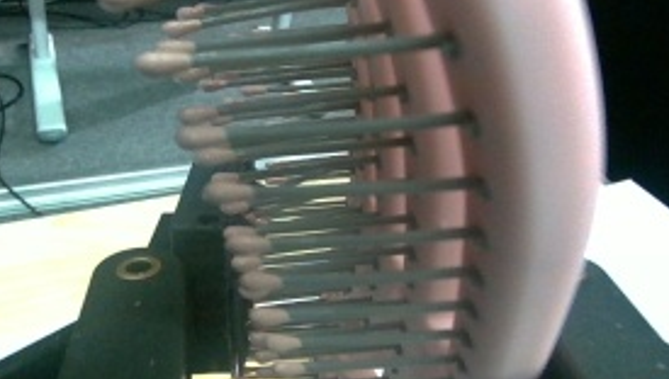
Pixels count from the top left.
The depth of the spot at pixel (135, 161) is 1257 millimeters.
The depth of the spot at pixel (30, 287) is 299 millimeters.
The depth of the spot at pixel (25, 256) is 313 millimeters.
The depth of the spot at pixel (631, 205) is 483 millimeters.
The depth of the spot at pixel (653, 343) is 67 millimeters.
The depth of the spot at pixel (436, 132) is 55 millimeters.
